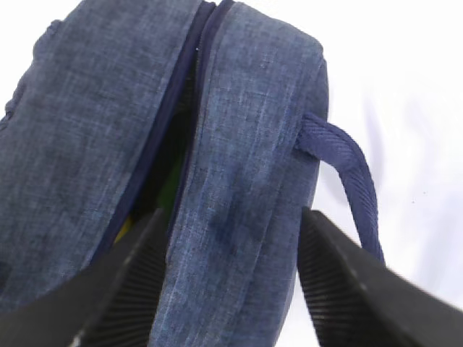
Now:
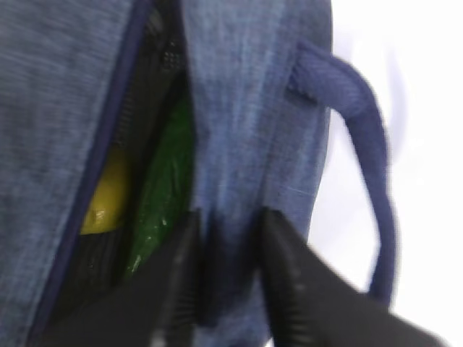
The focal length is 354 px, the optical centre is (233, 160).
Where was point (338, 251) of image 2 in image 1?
hidden
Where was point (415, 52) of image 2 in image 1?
[386, 129]
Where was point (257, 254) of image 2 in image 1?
moved
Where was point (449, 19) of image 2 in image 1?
[414, 106]
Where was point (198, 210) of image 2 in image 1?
moved
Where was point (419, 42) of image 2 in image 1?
[389, 121]
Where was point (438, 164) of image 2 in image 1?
[401, 226]
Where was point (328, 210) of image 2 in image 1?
hidden
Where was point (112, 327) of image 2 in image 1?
on the gripper
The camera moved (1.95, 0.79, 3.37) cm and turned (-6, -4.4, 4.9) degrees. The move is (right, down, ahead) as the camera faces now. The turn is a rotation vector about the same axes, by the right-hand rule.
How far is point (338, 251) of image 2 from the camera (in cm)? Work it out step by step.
Match in image 1: hidden, so can't triangulate
Estimated depth ≈ 26.9 cm
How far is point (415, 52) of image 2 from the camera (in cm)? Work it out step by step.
Match in image 1: (386, 129)
Lens distortion: small
With the camera's turn undone = (386, 129) rotated by (6, 4.4, -4.9) degrees = (417, 74)
Parallax in y = 74 - 52 = 22 px
Pixels from centre = 74 - 160 = -86 px
Depth = (focal length · move down - pixels from centre · move ahead) / parallax = (354 · 0.79 - (-86) · 3.37) / 22 = (279.66 - (-289.82)) / 22 = 569.48 / 22 = 25.9 cm
